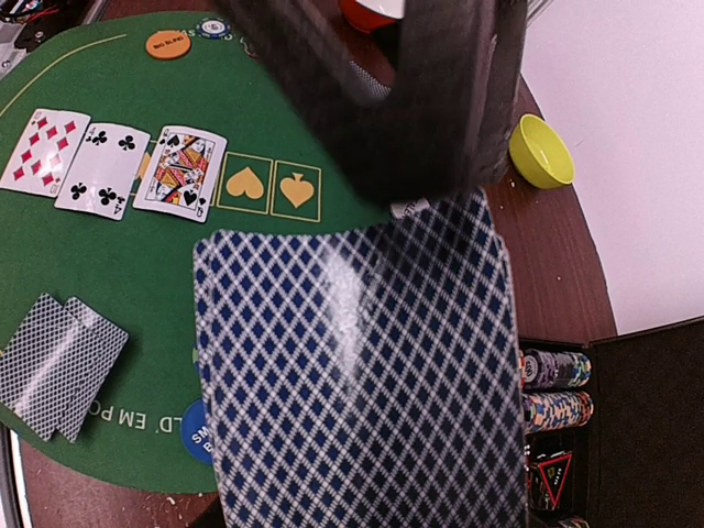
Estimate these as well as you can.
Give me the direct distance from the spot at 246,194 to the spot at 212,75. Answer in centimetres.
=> 14.4cm.
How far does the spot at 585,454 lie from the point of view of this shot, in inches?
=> 12.4in.
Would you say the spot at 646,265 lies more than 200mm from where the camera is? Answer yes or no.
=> Yes.
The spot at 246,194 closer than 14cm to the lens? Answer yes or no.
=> No.
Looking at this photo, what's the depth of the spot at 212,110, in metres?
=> 0.311m.
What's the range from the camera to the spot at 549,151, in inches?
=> 19.3in.
